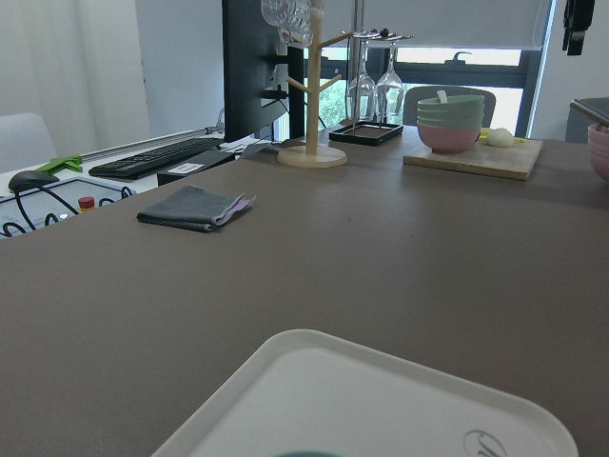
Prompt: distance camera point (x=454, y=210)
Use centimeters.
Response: 66.8

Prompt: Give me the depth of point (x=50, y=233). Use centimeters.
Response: 57.4

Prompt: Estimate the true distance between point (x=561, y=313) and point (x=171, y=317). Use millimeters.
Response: 365

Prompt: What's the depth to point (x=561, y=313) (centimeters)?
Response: 41.8

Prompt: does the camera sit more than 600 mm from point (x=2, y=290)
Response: no

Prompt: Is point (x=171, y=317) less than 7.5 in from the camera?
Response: no

